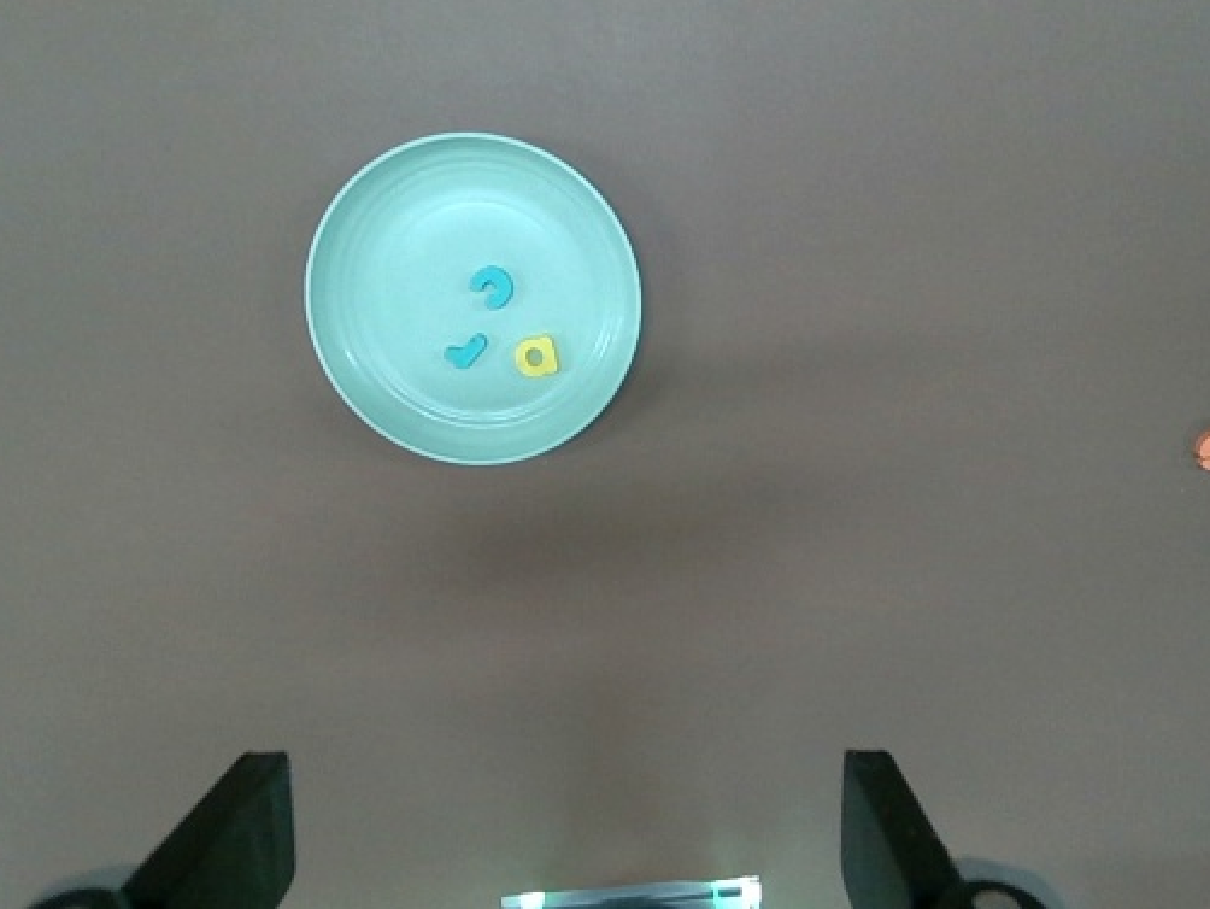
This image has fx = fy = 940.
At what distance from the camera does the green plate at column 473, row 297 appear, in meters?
0.570 m
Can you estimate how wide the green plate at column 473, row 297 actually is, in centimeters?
19.6 cm
